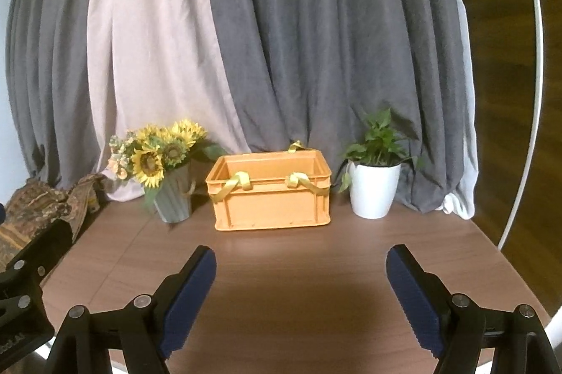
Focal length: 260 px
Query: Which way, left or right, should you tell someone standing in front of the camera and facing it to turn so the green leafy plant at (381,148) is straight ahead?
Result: left
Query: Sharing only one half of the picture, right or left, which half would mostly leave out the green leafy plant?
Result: left
